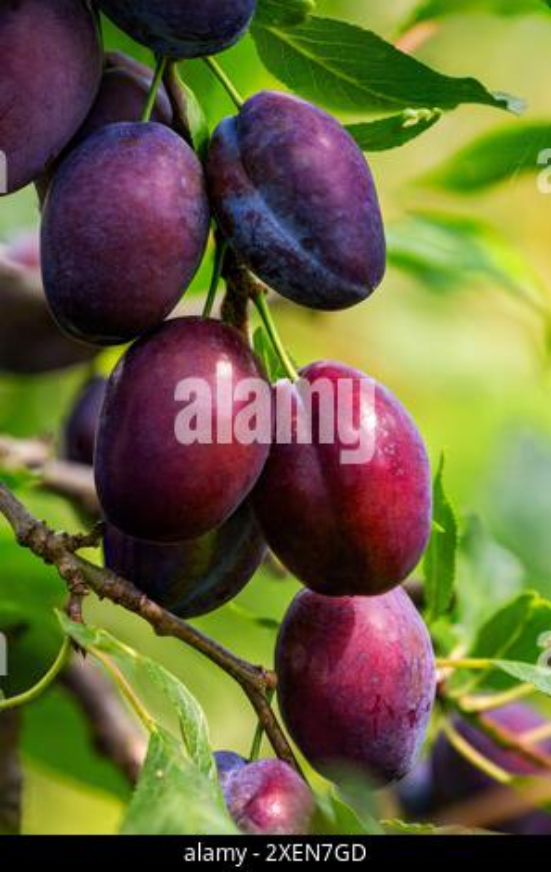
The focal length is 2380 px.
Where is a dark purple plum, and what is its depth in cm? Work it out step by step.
Pixel: (349, 494)
Edges: (342, 364), (349, 594)
Span in pixels = √((349 - 342)² + (594 - 364)²) = 230 px
Physical span ≈ 4.3 cm
Distance from the camera = focal length × physical span / span in pixels = 2380 × 4.3 / 230 = 44.5 cm
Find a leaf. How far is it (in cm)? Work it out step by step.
Pixel: (362, 71)
Edges: (256, 43), (520, 110)
Span in pixels = √((520 - 256)² + (110 - 43)²) = 272 px
Physical span ≈ 5.5 cm
Distance from the camera = focal length × physical span / span in pixels = 2380 × 5.5 / 272 = 48.1 cm
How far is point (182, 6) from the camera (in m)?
0.420
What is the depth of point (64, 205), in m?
0.428
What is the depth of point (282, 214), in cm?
43.0
